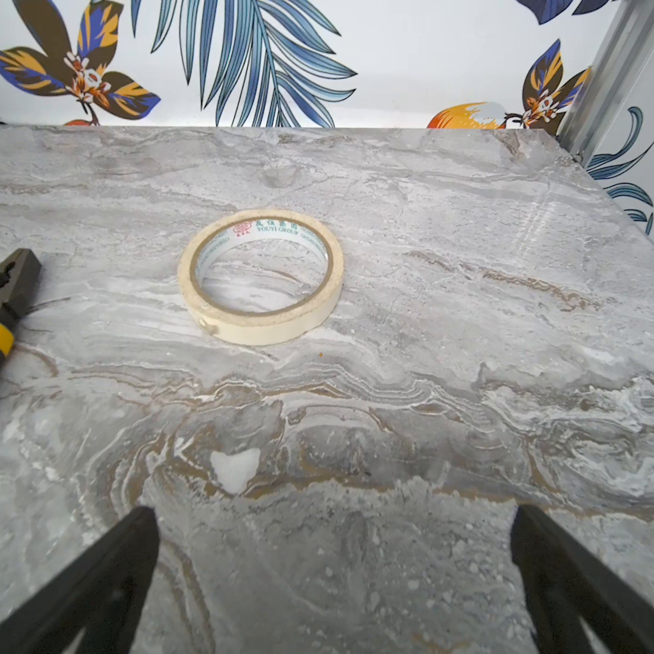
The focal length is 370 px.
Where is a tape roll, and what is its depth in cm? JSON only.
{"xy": [244, 328], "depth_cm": 19.1}
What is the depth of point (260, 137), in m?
0.35
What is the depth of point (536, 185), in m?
0.32
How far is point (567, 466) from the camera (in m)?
0.17
